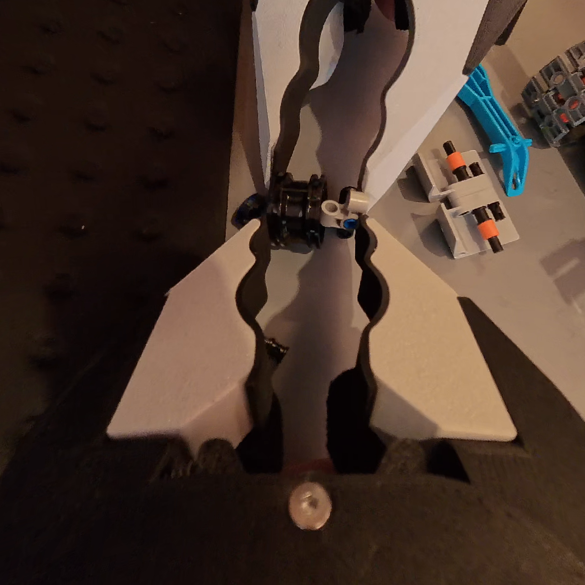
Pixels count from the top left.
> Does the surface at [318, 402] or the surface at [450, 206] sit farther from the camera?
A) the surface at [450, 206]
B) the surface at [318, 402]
A) the surface at [450, 206]
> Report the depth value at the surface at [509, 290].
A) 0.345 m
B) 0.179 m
B) 0.179 m
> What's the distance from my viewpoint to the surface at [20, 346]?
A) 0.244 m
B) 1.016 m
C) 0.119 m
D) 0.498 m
C) 0.119 m
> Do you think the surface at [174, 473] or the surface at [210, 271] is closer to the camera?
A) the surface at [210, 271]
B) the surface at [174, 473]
B) the surface at [174, 473]
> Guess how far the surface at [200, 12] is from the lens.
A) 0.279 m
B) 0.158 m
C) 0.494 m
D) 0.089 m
B) 0.158 m
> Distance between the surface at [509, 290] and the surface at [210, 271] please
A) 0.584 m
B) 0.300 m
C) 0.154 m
C) 0.154 m
